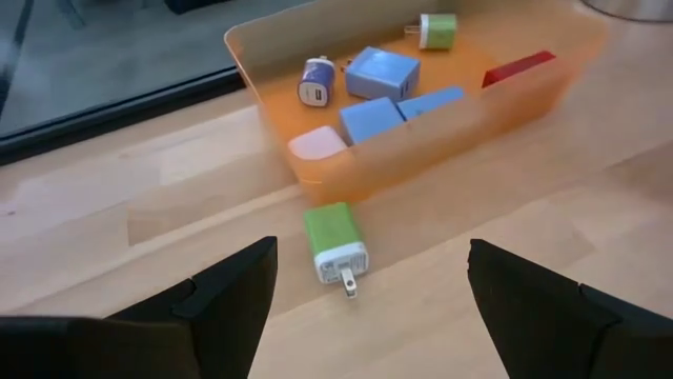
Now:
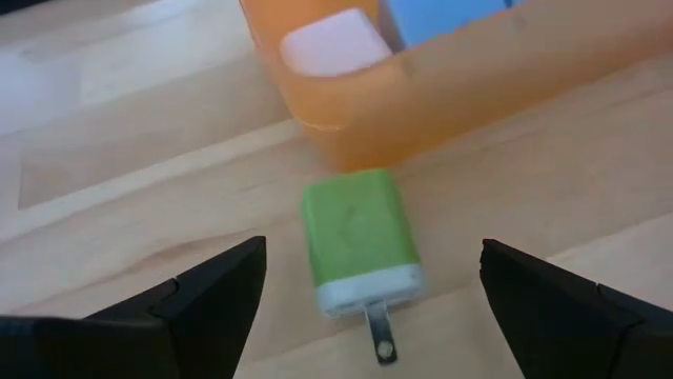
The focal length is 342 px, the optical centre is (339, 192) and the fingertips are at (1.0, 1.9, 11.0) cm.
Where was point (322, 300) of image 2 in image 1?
[316, 264]
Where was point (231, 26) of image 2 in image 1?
[248, 136]
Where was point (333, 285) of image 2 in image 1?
[321, 254]
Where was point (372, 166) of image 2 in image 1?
[339, 201]
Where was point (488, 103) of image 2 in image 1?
[397, 170]
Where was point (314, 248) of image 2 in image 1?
[310, 239]
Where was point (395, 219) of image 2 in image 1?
[351, 223]
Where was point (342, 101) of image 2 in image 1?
[322, 170]
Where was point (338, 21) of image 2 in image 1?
[318, 132]
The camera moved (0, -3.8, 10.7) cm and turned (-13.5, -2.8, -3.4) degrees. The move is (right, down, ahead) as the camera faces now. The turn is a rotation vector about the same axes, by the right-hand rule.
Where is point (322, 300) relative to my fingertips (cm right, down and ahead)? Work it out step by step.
In image 1: (316, 264)
Lens distortion: small
Without the rotation = (316, 264) rotated by (13.5, 2.8, 3.4) degrees = (331, 181)
Parallax in y = 181 − 300 = -119 px
Pixels from centre = 181 − 192 = -11 px
Depth = (focal length × move down − pixels from centre × move ahead) / parallax = (342 × (-3.8) − (-11) × 10.7) / (-119) = (-1299.6 − (-117.7)) / (-119) = -1181.9 / (-119) = 9.9 cm
Right of the camera = (x − centre x) × depth / focal length = (322 − 339) × 9.9 / 342 = -0.5 cm
Down from the camera = (y − centre y) × depth / focal length = (300 − 192) × 9.9 / 342 = 3.1 cm
Offset = (right, down, depth) − fingertips = (-0.5, 3.1, 9.9) − (1.0, 1.9, 11.0) = (-1.5, 1.2, -1.1) cm
Between the fingers? yes
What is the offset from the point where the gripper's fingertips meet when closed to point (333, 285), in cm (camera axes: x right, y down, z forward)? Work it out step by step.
In image 1: (321, 254)
Lens distortion: small
Without the rotation = (321, 254) rotated by (13.5, 2.8, 3.4) degrees = (337, 172)
Parallax in y = 172 − 285 = -113 px
Pixels from centre = 172 − 192 = -20 px
Depth = (focal length × move down − pixels from centre × move ahead) / parallax = (342 × (-3.8) − (-20) × 10.7) / (-113) = (-1299.6 − (-214)) / (-113) = -1085.6 / (-113) = 9.6 cm
Right of the camera = (x − centre x) × depth / focal length = (333 − 339) × 9.6 / 342 = -0.2 cm
Down from the camera = (y − centre y) × depth / focal length = (285 − 192) × 9.6 / 342 = 2.6 cm
Offset = (right, down, depth) − fingertips = (-0.2, 2.6, 9.6) − (1.0, 1.9, 11.0) = (-1.2, 0.7, -1.4) cm
Between the fingers? yes
